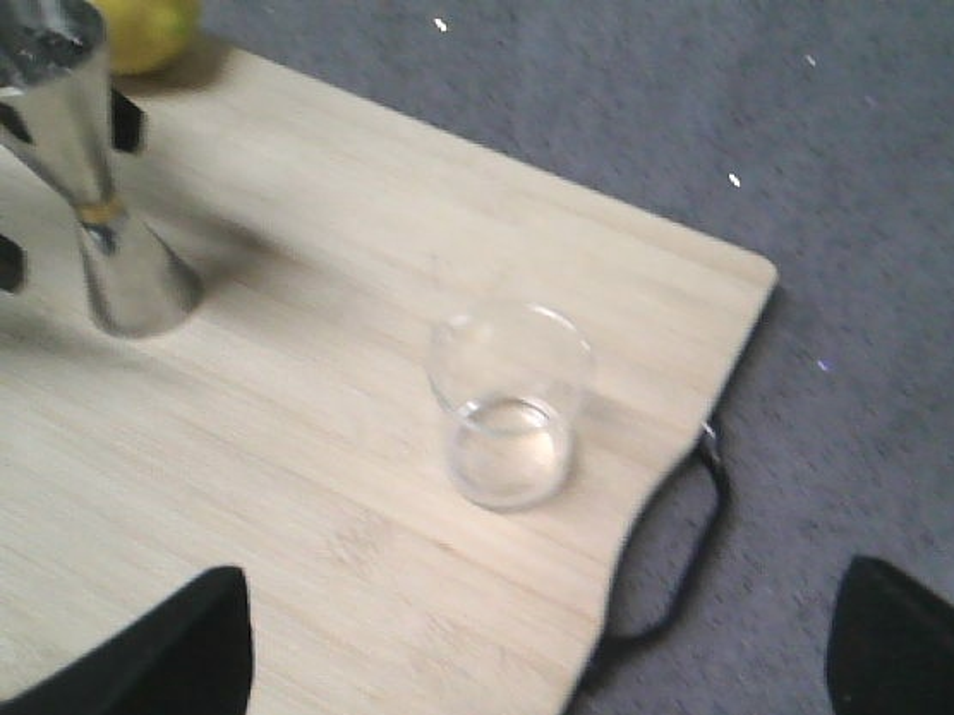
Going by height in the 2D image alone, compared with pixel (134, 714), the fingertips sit higher.
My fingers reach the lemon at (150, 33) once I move 17 centimeters left, 9 centimeters up and 29 centimeters forward.
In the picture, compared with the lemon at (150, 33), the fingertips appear lower.
